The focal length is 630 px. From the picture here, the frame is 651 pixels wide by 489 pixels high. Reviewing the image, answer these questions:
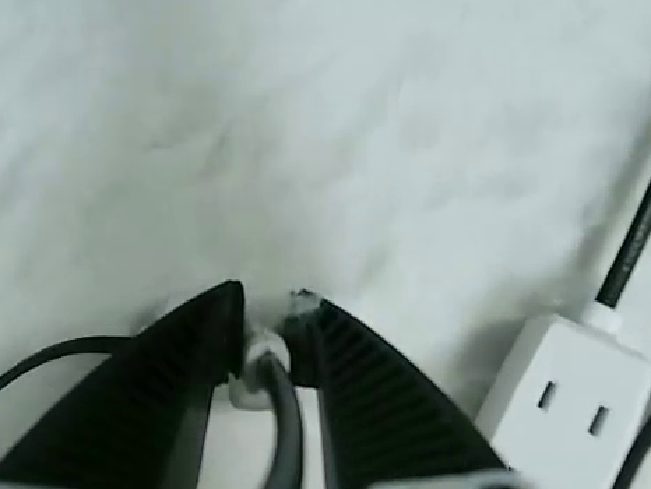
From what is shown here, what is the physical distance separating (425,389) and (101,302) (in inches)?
4.74

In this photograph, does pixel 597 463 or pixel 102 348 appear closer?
pixel 597 463

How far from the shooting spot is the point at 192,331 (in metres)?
0.121

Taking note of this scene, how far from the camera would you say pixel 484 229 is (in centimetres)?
17.8

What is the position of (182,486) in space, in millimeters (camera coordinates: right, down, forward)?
(-22, 36, 96)

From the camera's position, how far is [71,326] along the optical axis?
7.52 inches

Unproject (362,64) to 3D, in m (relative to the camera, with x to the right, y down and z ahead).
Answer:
(0.011, -0.055, 0.192)

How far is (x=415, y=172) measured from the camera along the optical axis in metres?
0.183

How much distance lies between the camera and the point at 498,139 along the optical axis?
18.1cm

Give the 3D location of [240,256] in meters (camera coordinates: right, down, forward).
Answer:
(-0.025, 0.004, 0.188)

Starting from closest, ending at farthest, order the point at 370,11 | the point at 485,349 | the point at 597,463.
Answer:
the point at 597,463
the point at 485,349
the point at 370,11

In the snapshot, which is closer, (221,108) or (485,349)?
(485,349)

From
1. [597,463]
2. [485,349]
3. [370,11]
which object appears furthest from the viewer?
[370,11]

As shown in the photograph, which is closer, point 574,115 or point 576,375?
point 576,375

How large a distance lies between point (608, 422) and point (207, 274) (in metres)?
0.110

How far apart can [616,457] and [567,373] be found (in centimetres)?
2.0

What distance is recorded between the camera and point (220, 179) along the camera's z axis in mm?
193

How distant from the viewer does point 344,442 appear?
0.093m

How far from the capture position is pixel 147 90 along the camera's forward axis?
20.2 centimetres

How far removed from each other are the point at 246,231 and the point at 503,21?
0.317 ft

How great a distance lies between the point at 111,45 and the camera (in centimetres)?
20.7

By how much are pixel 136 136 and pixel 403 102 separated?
3.35 inches
